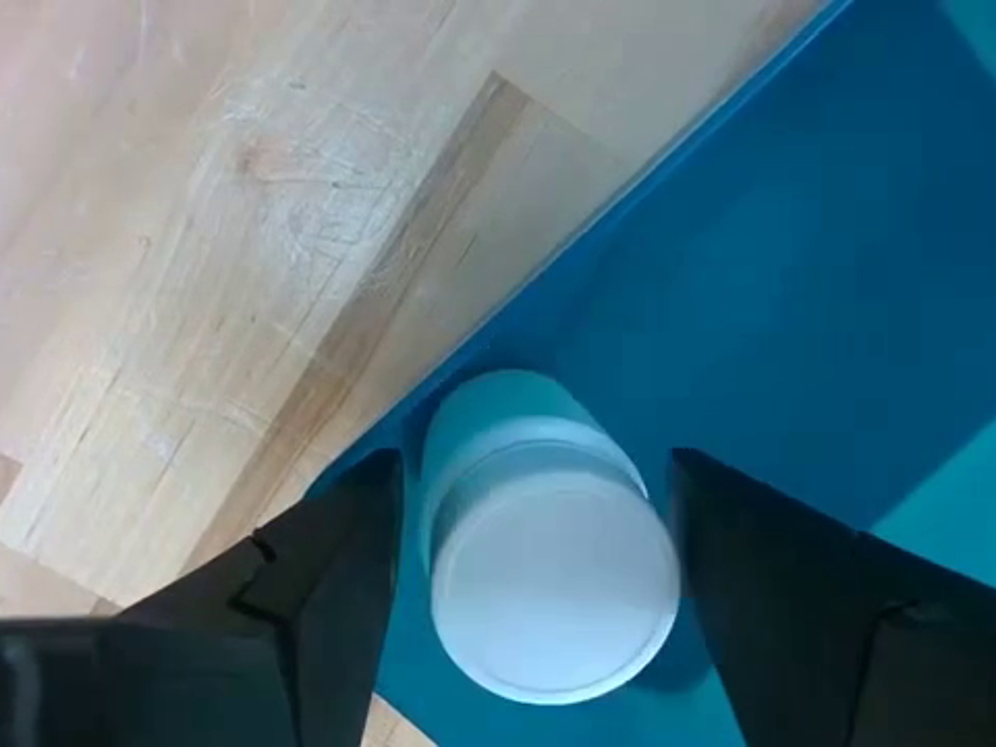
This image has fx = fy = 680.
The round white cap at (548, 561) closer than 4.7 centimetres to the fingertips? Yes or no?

Yes.

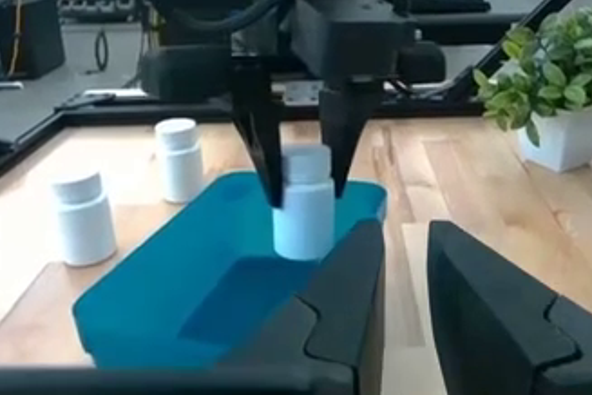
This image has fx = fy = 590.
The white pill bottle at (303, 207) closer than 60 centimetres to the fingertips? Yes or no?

Yes.

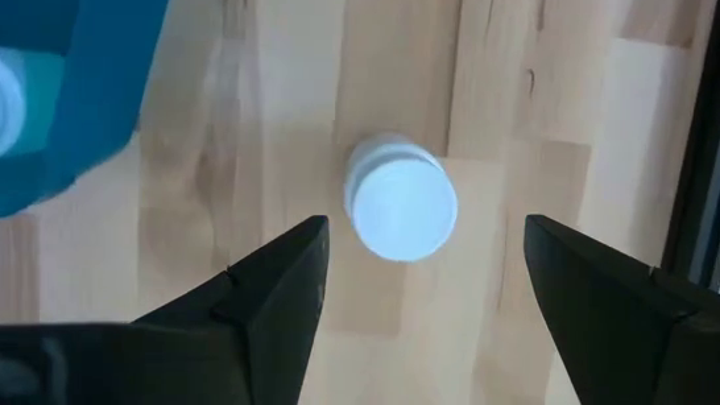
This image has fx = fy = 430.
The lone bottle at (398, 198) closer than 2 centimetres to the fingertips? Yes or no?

No.

